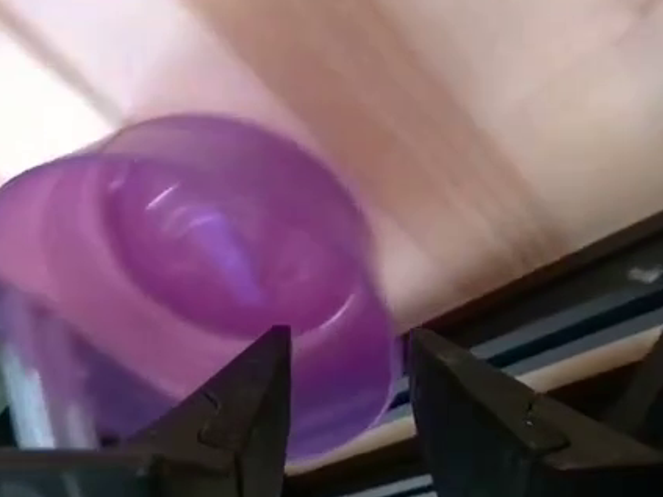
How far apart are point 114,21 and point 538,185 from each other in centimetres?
10.8

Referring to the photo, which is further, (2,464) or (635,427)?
(635,427)

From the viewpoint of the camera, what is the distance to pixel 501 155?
4.81 inches

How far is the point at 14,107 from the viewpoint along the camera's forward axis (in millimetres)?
136

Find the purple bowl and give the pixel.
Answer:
(189, 275)

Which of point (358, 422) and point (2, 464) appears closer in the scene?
point (2, 464)

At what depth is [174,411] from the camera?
0.068 metres

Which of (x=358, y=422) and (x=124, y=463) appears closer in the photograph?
(x=124, y=463)

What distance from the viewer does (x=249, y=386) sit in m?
0.075

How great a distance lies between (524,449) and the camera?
0.196 feet

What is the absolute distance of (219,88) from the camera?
0.124 metres

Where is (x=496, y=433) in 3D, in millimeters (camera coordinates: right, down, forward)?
(21, 24, 66)

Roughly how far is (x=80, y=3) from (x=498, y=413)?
0.124 meters

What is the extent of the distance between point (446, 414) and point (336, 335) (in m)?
0.066

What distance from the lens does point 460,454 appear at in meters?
0.077

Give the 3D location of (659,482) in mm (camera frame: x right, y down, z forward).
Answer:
(26, 18, 41)

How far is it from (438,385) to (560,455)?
29mm

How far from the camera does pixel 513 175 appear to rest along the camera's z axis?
12.4cm
